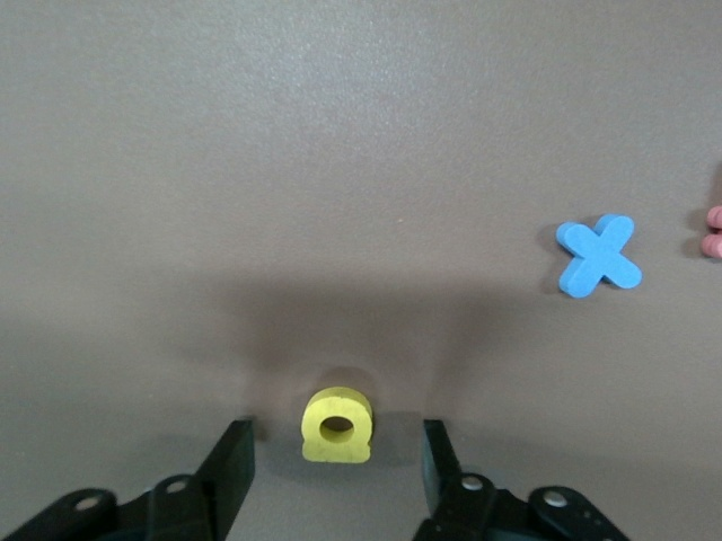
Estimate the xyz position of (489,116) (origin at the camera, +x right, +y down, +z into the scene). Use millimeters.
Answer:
(40, -51, 139)

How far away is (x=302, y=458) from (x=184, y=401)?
4.8 centimetres

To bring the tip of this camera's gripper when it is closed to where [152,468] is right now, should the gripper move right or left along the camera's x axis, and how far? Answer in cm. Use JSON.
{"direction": "left", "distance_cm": 6.8}

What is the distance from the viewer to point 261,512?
16.5 centimetres

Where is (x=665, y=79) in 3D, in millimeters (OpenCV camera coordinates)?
(96, -62, 138)

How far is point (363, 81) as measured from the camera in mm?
137

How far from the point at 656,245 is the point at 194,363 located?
0.539ft

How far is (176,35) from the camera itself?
13.4 centimetres

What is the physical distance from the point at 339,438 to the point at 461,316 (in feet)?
0.203

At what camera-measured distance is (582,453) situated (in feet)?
0.529

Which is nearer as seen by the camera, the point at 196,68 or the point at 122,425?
the point at 196,68

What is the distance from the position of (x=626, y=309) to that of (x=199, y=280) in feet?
0.486

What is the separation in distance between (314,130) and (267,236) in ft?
0.123

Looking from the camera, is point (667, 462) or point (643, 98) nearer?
point (643, 98)

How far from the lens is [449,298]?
5.92 inches

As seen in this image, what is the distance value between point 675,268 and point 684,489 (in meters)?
0.086

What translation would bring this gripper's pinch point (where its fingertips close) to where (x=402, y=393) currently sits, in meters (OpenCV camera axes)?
(0.024, -0.020, -0.008)

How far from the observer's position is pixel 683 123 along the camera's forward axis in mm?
140

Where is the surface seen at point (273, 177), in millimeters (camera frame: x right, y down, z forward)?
(-30, -32, 142)

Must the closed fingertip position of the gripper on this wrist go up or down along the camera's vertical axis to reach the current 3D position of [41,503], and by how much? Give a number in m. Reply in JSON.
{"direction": "down", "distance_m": 0.023}

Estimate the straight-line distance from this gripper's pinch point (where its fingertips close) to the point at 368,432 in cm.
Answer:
1.8

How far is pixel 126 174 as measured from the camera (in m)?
0.142

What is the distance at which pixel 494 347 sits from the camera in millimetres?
154

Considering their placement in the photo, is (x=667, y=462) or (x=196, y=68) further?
(x=667, y=462)

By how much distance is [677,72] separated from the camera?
138 mm
